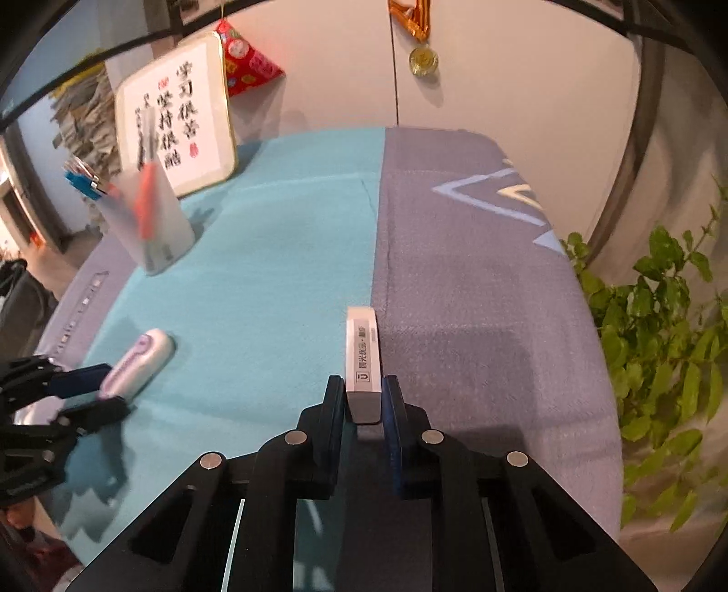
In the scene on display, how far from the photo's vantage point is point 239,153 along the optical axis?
1.207 ft

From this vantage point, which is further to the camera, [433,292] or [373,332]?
[433,292]

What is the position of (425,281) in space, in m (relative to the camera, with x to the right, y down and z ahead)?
(0.040, -0.019, 0.172)

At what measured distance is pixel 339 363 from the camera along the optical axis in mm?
144

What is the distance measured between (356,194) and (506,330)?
0.574 ft

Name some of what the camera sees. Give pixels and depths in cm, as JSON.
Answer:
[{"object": "eraser", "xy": [363, 360], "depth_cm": 13.3}]

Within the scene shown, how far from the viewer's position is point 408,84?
0.412 meters

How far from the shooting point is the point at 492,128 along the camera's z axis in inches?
17.29

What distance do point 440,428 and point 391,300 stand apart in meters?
0.080

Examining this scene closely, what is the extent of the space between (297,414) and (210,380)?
0.194 feet

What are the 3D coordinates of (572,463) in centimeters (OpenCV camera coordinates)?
(10.2, 7.4, 9.2)

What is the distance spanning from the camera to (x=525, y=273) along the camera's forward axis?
16.8cm

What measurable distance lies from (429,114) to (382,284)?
49.2 cm

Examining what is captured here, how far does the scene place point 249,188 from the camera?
0.278m

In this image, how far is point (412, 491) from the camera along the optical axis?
67 millimetres

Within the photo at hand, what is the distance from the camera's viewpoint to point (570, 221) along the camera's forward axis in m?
0.542

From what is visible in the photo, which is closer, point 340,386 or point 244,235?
point 340,386

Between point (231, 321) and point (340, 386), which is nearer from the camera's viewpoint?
point (340, 386)
